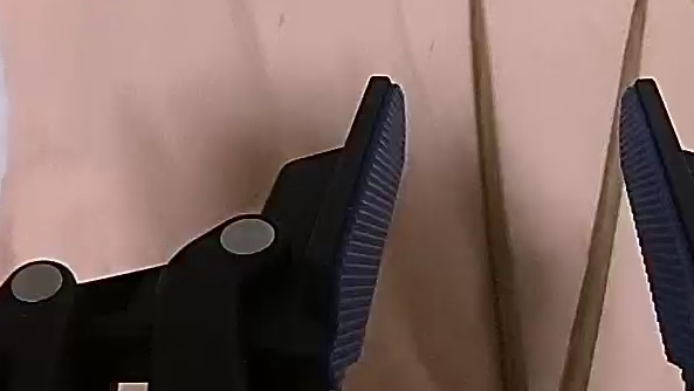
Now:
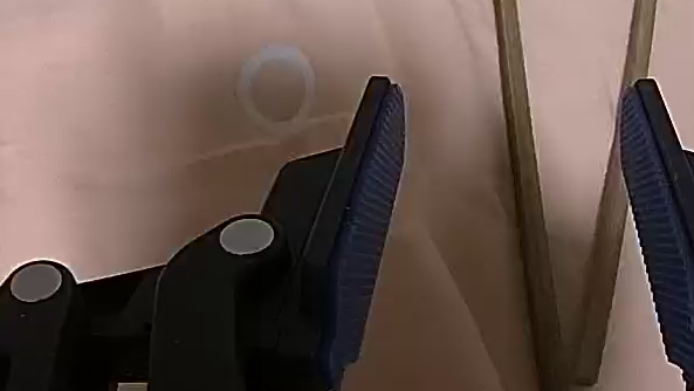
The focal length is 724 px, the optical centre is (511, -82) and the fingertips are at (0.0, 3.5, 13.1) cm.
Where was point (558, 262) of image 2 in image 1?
[536, 378]
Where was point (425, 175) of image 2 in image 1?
[415, 304]
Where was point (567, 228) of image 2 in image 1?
[543, 348]
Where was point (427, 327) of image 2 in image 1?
out of view
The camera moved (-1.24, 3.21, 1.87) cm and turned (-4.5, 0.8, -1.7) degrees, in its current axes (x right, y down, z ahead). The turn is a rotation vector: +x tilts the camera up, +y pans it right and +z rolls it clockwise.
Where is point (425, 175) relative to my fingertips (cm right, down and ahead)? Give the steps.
Match in image 1: (415, 304)
Lens distortion: too large to triangulate
Estimated depth ≈ 19.1 cm
Right of the camera ≈ -2.4 cm
Down from the camera ≈ 7.1 cm
From the fingertips = (right, down, depth) - fingertips = (-2.4, 7.1, 19.1) - (0.0, 3.5, 13.1) = (-2.4, 3.6, 6.0) cm
If I closed now, would that point be between the fingertips? no
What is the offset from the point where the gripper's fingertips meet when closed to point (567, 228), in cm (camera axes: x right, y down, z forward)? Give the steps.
Match in image 1: (543, 348)
Lens distortion: noticeable, but triangulation still works here
Without the rotation = (543, 348) rotated by (4.5, -0.8, 1.7) degrees = (520, 275)
Parallax in x = 520 - 567 = -47 px
Pixels from centre = 520 - 511 = 9 px
Depth = (focal length × move right - pixels from centre × move ahead) / parallax = (724 × (-1.24) - 9 × 1.87) / (-47) = (-897.76 - 16.83) / (-47) = -914.59 / (-47) = 19.5 cm
Right of the camera ≈ 1.6 cm
Down from the camera ≈ 9.0 cm
From the fingertips = (right, down, depth) - fingertips = (1.6, 9.0, 19.5) - (0.0, 3.5, 13.1) = (1.6, 5.5, 6.4) cm
If I closed now, would that point be between the fingertips? no
